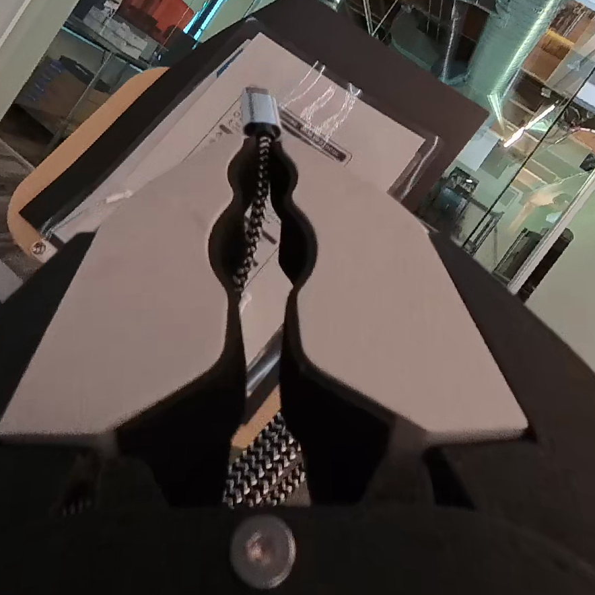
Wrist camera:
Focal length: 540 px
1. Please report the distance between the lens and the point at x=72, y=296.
about 83 millimetres
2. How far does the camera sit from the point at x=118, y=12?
about 3619 millimetres
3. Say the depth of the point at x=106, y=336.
about 78 millimetres
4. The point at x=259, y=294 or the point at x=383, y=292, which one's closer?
the point at x=383, y=292
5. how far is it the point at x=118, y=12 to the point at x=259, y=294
about 4009 millimetres
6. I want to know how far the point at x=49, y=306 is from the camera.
about 82 millimetres
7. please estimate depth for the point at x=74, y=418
about 69 millimetres
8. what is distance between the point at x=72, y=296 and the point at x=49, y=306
about 3 millimetres
